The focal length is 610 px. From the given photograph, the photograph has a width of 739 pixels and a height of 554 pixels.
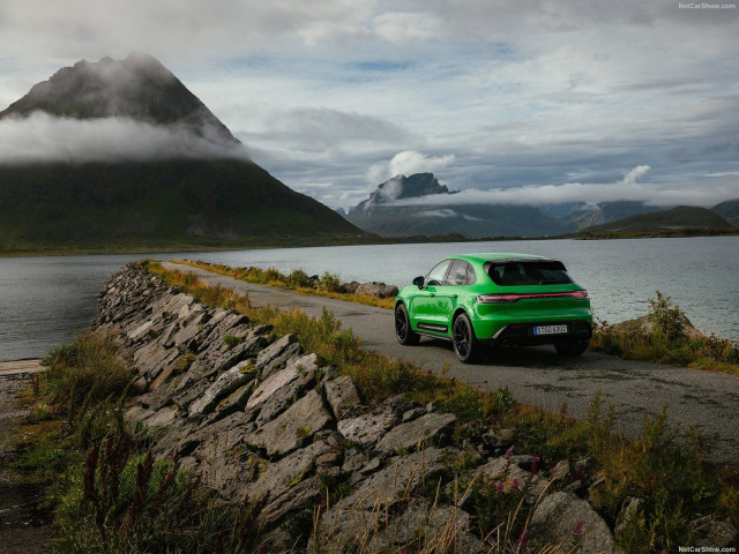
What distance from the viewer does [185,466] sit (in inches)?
344

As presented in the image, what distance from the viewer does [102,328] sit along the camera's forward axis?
31906 millimetres

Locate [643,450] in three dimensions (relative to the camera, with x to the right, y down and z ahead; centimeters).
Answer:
(242, 154, 539)

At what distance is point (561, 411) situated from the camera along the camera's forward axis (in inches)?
269

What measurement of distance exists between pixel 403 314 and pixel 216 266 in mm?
45237

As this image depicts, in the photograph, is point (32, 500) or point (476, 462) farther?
point (32, 500)

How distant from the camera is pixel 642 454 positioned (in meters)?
5.37

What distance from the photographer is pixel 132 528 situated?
4988mm

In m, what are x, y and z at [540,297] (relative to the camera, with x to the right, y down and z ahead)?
(3.06, 0.36, 10.88)

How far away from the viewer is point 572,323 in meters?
11.0

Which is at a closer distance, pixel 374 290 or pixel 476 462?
pixel 476 462

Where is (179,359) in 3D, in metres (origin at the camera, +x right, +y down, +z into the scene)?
(-4.97, 2.16, 15.96)

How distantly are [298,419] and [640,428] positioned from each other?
4.47 metres

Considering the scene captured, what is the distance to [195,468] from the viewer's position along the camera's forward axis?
340 inches

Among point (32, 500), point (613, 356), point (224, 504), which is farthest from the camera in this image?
point (613, 356)

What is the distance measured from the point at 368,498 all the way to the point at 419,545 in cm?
131

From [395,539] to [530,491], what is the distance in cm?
122

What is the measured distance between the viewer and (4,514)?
8305 mm

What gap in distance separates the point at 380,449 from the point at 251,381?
17.8 ft

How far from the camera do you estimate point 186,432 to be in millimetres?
10477

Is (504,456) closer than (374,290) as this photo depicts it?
Yes

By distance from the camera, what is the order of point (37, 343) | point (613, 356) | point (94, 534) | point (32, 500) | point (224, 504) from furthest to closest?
point (37, 343) > point (613, 356) > point (32, 500) > point (224, 504) > point (94, 534)

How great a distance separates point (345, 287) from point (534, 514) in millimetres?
28274
